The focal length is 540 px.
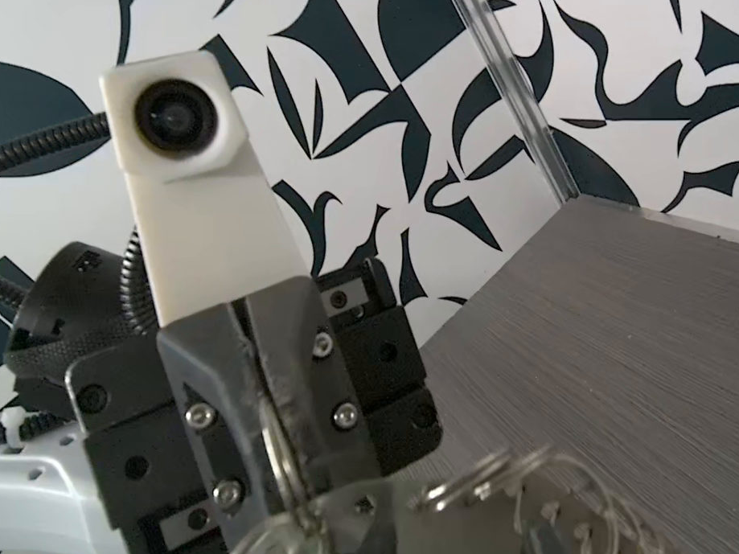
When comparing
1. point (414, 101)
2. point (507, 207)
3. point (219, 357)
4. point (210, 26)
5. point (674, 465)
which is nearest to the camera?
point (219, 357)

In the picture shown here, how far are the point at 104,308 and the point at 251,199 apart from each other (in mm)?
104

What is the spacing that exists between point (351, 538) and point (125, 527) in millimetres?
96

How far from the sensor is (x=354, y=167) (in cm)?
77.5

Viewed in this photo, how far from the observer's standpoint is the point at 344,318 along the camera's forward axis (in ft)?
0.649

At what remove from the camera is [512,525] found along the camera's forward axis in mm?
99

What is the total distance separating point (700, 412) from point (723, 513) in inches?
3.46

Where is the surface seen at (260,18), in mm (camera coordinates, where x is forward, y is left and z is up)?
(691, 132, 305)

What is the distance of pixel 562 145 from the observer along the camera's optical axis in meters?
0.816

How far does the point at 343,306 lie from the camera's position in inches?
7.78

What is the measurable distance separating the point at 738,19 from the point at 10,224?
779mm

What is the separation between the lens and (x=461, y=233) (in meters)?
0.854

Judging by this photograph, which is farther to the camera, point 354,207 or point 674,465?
point 354,207

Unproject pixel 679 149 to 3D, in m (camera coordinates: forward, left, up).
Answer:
(0.592, -0.375, 0.144)

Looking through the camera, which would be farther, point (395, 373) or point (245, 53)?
point (245, 53)

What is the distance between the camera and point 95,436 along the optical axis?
6.84 inches

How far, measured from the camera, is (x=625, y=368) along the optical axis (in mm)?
536

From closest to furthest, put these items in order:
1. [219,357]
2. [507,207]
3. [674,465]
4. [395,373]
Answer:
1. [219,357]
2. [395,373]
3. [674,465]
4. [507,207]

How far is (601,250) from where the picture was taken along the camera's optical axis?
2.261ft

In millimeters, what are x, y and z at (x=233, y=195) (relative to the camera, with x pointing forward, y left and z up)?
(174, 40, 24)

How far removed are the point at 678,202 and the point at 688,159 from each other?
3.15 inches

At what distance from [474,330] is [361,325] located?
0.572 metres

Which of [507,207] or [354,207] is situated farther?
[507,207]
